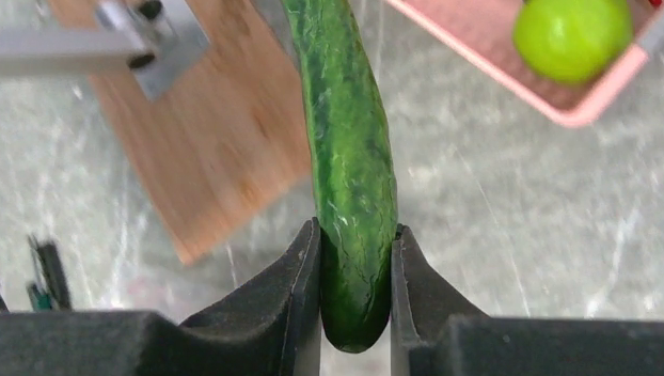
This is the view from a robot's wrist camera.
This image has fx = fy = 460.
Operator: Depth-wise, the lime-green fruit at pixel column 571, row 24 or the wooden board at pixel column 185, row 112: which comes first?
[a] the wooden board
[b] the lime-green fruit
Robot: [b] the lime-green fruit
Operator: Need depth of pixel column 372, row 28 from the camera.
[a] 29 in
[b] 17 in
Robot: [b] 17 in
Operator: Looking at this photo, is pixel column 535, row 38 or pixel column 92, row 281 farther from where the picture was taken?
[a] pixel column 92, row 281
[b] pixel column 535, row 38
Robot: [a] pixel column 92, row 281
